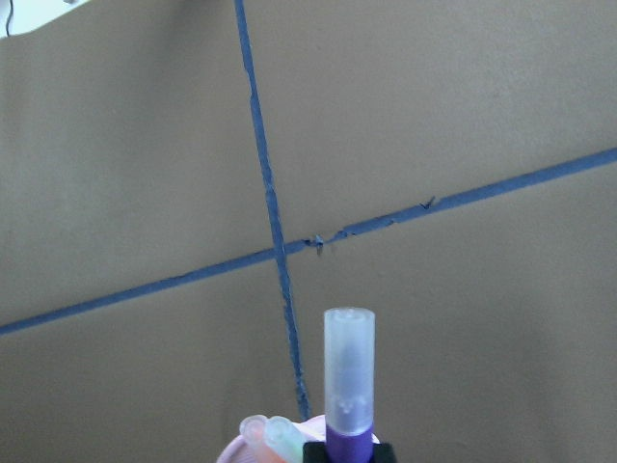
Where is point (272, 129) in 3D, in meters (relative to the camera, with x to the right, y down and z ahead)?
(-0.036, -0.096, 0.425)

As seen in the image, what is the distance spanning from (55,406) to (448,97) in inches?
17.92

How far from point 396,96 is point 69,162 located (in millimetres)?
374

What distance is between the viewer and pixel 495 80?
36.2 centimetres

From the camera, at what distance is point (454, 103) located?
1.208ft

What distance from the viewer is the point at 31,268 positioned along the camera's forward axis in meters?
0.49

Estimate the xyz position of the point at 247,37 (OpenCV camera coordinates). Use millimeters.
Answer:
(-66, -203, 470)

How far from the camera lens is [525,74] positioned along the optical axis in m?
0.35

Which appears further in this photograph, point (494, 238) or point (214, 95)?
point (214, 95)

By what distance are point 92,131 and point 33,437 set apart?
32.4cm

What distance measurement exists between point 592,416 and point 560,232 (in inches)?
4.71

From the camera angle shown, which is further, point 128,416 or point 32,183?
point 32,183

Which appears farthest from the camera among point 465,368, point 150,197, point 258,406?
point 150,197

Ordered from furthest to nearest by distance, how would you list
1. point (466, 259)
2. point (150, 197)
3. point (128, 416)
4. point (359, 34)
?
point (150, 197) > point (359, 34) > point (128, 416) > point (466, 259)

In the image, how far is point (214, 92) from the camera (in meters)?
0.46

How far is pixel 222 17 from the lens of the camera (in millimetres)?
491

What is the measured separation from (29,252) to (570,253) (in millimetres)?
525

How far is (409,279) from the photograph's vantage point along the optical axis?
1.116 feet

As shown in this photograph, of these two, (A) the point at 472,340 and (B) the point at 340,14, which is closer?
(A) the point at 472,340

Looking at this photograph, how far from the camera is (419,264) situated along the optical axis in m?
0.34

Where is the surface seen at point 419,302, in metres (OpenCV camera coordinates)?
(0.082, 0.054, 0.333)

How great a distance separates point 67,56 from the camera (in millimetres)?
569

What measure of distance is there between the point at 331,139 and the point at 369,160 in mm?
43
